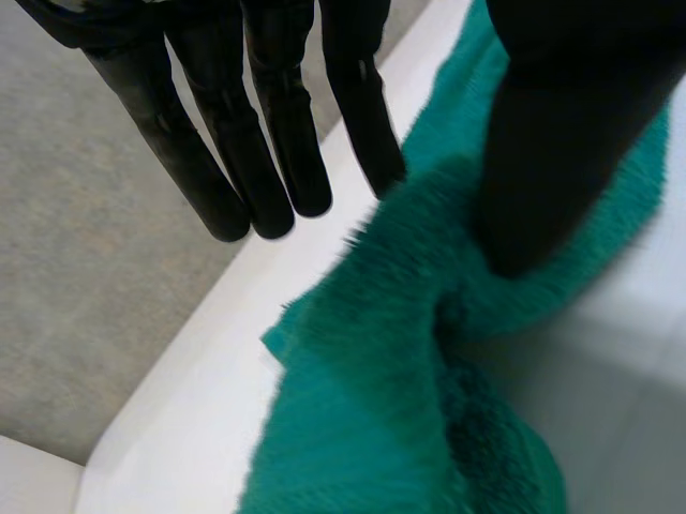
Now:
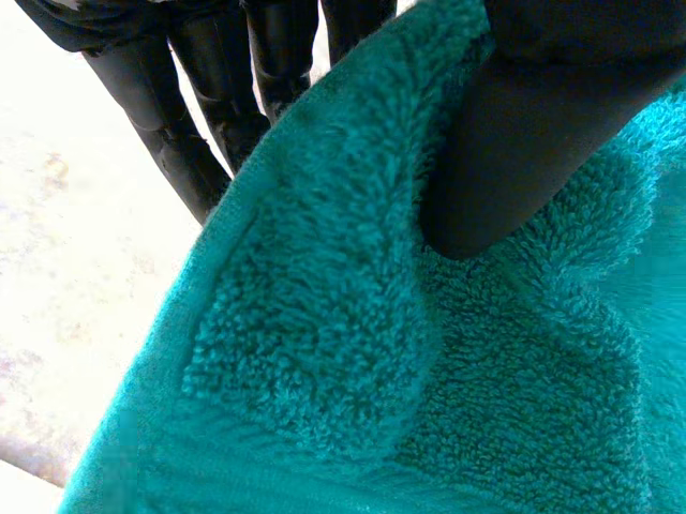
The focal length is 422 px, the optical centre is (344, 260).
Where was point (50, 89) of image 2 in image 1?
out of view
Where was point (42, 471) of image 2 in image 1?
out of view
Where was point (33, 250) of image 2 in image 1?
out of view
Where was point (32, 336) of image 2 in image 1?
out of view
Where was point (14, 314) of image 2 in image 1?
out of view
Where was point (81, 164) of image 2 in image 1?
out of view
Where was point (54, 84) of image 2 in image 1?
out of view
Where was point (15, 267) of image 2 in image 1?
out of view
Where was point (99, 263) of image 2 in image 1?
out of view
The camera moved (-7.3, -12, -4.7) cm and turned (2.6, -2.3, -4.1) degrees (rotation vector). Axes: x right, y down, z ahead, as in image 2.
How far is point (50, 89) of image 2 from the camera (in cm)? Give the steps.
Match in image 1: out of view, so can't triangulate
Depth ≈ 49.6 cm
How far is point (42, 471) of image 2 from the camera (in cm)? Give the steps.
Match in image 1: out of view, so can't triangulate
Depth ≈ 53.8 cm
